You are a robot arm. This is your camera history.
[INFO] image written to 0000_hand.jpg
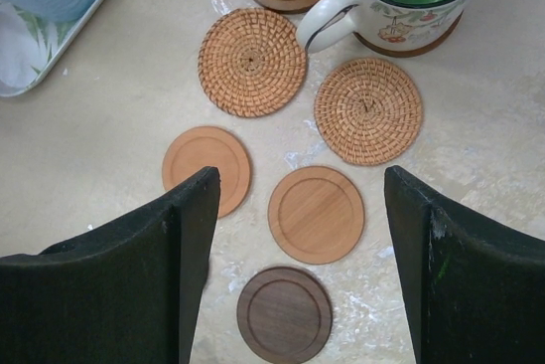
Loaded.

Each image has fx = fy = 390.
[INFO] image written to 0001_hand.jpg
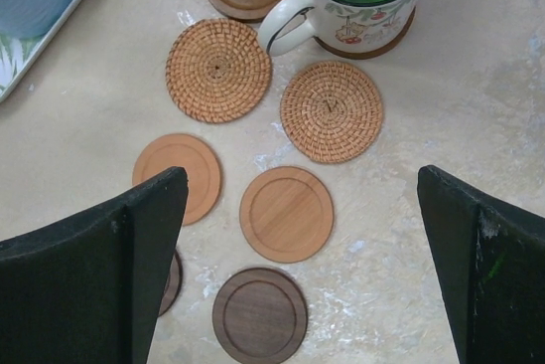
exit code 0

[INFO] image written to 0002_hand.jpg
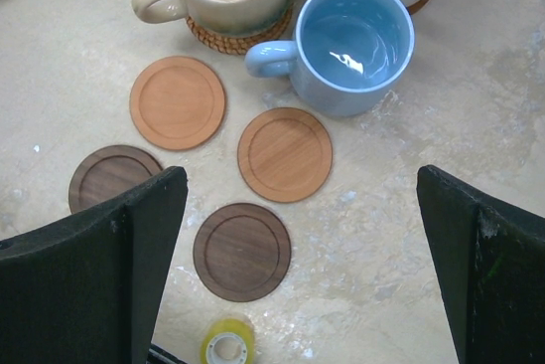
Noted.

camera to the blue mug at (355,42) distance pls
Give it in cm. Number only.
37.7
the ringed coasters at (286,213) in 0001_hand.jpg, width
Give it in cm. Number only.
9.0
